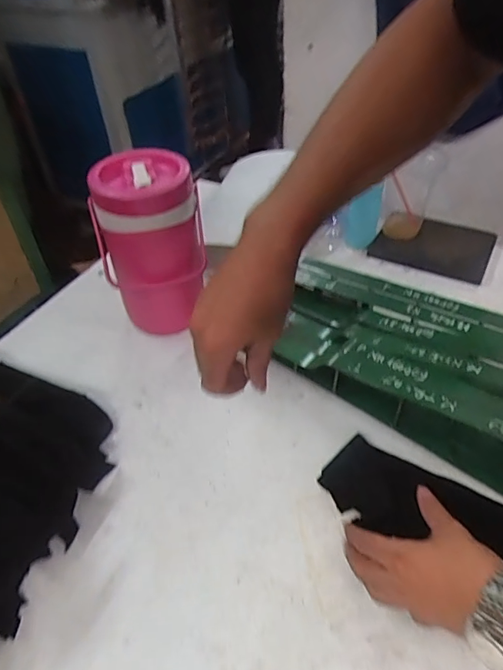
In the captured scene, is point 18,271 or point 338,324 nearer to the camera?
point 338,324

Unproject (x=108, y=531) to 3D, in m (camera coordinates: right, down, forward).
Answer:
(-0.160, 0.220, 0.515)

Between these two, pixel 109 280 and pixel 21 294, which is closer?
pixel 109 280

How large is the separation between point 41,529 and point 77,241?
178.7 cm

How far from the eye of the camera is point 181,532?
0.515 m

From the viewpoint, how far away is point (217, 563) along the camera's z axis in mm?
489

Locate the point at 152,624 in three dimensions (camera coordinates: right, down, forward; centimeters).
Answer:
(-9.7, 28.3, 45.1)

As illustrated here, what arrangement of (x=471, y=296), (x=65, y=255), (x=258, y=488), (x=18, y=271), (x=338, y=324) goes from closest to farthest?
(x=258, y=488), (x=338, y=324), (x=471, y=296), (x=18, y=271), (x=65, y=255)

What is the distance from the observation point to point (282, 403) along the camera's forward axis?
634 mm

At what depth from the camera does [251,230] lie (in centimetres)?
36.3

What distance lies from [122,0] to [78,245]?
0.942 metres

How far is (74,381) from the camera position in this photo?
658 mm

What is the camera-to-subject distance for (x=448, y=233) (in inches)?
34.70

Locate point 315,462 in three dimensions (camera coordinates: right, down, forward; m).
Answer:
(0.079, 0.157, 0.566)

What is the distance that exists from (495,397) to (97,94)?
2260mm

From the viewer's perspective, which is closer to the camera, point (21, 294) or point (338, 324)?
point (338, 324)

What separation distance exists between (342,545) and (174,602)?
183mm

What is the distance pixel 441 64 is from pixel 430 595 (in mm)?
417

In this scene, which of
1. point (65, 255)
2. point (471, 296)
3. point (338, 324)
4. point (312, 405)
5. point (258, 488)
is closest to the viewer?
point (258, 488)

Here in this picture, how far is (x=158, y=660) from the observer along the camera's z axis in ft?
1.409

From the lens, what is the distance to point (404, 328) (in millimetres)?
630

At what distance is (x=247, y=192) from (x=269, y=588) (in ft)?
2.389

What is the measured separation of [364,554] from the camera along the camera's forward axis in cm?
44.1
